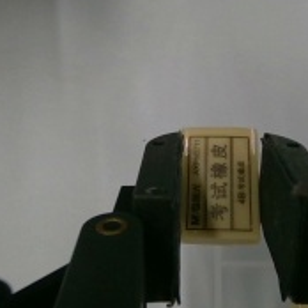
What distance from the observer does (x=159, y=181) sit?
7.5 cm

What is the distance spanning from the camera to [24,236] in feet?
0.55

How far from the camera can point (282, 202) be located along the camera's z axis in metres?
0.07

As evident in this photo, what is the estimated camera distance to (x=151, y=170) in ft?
0.26

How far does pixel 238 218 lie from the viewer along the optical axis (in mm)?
87

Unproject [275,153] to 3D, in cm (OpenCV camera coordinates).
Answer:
(2.6, 0.0, 8.2)

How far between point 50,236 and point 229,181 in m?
0.10

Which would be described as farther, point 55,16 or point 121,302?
point 55,16

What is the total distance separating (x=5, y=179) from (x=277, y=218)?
0.13 metres

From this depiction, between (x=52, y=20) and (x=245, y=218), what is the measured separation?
161 mm

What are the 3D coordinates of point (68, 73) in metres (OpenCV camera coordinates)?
(-0.042, -0.040, 0.192)

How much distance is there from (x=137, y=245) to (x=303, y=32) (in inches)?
6.69

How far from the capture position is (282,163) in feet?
0.26

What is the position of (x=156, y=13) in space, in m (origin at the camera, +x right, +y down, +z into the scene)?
(0.002, -0.074, 0.200)

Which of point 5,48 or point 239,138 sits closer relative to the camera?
point 239,138

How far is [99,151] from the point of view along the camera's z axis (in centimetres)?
17.8

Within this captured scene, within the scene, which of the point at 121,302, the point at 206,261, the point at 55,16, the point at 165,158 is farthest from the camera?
the point at 55,16

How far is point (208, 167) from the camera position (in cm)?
9.2

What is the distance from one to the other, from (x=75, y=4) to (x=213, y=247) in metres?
0.14

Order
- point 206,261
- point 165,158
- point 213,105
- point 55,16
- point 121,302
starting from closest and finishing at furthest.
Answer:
point 121,302, point 165,158, point 206,261, point 213,105, point 55,16

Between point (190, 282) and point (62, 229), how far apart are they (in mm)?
58

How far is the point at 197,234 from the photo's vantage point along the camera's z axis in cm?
9.0
